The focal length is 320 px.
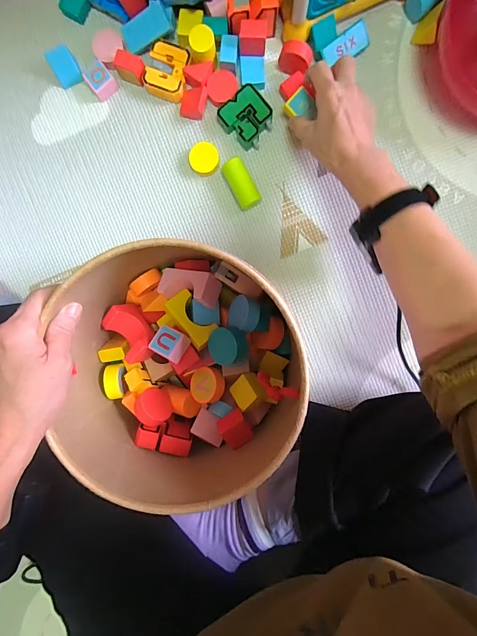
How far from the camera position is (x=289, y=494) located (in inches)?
15.91

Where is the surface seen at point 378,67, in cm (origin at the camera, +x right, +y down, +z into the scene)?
(18.1, -32.3, 40.9)

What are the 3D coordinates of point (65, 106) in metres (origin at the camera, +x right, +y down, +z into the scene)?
(-0.241, -0.294, 0.440)

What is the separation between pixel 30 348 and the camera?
0.24m

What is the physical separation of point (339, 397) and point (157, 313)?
0.908 ft

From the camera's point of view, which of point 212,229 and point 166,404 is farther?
point 212,229

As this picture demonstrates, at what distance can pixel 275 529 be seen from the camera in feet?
1.32

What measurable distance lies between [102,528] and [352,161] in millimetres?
553

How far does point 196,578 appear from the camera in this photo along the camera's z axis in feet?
1.56

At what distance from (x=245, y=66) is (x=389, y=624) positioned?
54.9cm

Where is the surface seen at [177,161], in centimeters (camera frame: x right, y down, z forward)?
(-8.4, -21.7, 43.8)

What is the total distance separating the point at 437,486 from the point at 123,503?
28.8 cm

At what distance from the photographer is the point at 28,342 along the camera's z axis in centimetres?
23.6

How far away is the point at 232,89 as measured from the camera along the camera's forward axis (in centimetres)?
41.3

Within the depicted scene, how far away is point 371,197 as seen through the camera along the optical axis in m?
0.31

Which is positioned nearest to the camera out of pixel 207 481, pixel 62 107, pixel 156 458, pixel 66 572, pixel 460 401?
pixel 460 401

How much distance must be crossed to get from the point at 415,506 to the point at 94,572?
40.5 cm

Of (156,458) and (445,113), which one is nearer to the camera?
(156,458)

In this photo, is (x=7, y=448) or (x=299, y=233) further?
(x=299, y=233)

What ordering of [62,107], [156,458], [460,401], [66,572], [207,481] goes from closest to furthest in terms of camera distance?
[460,401] → [207,481] → [156,458] → [66,572] → [62,107]

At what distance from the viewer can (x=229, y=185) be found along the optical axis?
42.4 cm

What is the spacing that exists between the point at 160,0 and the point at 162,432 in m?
0.51

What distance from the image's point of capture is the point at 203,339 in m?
0.34
